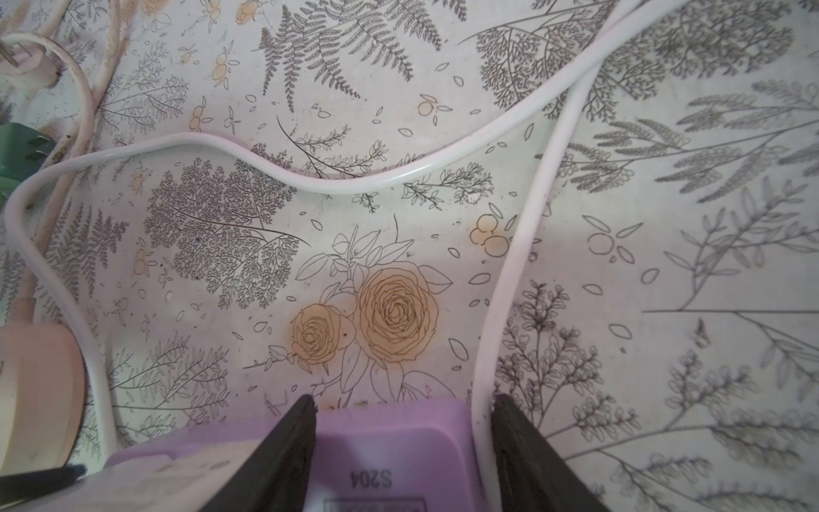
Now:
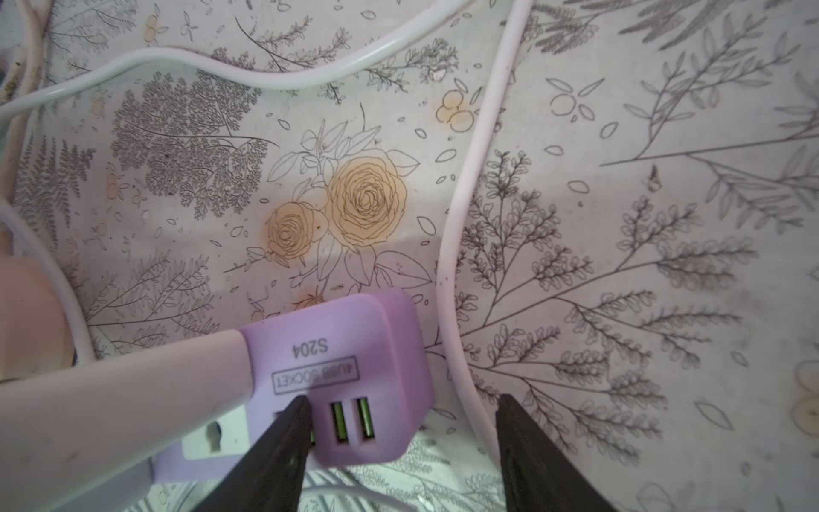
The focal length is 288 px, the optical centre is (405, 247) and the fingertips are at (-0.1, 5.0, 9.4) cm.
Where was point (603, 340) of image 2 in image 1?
[655, 509]
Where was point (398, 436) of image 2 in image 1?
out of view
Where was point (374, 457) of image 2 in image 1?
out of view
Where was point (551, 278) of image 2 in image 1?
[593, 428]
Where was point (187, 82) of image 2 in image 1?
[225, 171]
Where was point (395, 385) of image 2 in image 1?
out of view
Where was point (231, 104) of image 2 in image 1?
[266, 198]
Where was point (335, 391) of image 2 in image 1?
out of view
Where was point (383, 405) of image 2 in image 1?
out of view
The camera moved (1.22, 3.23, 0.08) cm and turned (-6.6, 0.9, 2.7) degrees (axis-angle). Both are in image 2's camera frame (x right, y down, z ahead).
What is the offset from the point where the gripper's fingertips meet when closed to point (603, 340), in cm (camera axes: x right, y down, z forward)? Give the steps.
In image 1: (655, 509)
Lens distortion: small
Without the rotation = (655, 509) rotated by (6.6, -0.9, -2.7) degrees = (636, 441)
Shift in y = 441 - 340 = 101 px
Pixels from centre = 441 - 247 = 194 px
Depth = (focal length · move down - pixels from centre · move ahead) / shift = (288 · 3.23 - 194 · 0.08) / 101 = (930.24 - 15.52) / 101 = 914.72 / 101 = 9.1 cm
Right of the camera = (x - centre x) · depth / focal length = (603 - 405) · 9.1 / 288 = 6.3 cm
Down from the camera = (y - centre y) · depth / focal length = (340 - 247) · 9.1 / 288 = 2.9 cm
Offset = (right, down, depth) - fingertips = (6.3, 2.9, 9.1) - (-0.1, 5.0, 9.4) = (6.4, -2.1, -0.3) cm
Between the fingers? no
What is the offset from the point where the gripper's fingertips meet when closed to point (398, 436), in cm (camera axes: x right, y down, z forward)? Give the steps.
In image 1: out of view, so can't triangulate
Depth by eye ≈ 8.2 cm
Right of the camera ≈ -0.2 cm
Down from the camera ≈ 5.1 cm
Offset = (right, down, depth) - fingertips = (-0.2, 5.1, 8.2) - (-0.1, 5.0, 9.4) = (-0.1, 0.1, -1.2) cm
Between the fingers? yes
